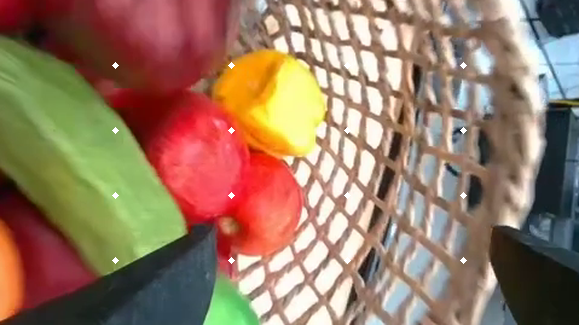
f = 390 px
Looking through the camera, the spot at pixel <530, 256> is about 0.09 m away.
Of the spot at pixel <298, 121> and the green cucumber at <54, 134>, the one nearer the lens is the green cucumber at <54, 134>.
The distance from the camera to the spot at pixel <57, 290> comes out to 0.18 m.
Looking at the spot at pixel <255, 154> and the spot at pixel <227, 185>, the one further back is the spot at pixel <255, 154>.
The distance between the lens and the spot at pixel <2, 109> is 0.16 m.
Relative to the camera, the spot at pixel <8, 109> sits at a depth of 0.15 m.
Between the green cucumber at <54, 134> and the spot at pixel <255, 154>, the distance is 0.13 m.
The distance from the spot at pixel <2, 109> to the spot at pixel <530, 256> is 0.18 m.
